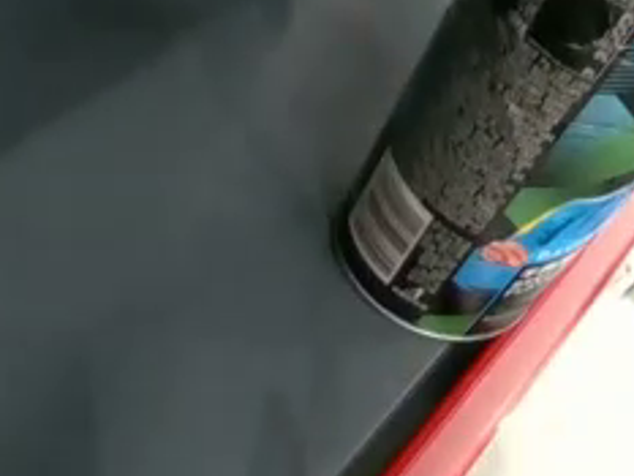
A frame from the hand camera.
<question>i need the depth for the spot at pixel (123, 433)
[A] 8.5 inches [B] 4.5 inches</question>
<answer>A</answer>
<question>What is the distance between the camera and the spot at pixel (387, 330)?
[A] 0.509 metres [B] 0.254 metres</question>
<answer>B</answer>
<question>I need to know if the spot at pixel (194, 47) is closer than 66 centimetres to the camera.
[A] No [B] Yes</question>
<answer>B</answer>
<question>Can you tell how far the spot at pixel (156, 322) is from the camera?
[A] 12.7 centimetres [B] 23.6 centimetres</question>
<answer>B</answer>
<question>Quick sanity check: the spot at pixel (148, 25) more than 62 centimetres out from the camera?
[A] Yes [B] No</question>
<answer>B</answer>
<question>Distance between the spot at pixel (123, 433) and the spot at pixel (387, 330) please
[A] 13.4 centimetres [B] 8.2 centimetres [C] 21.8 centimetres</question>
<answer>B</answer>
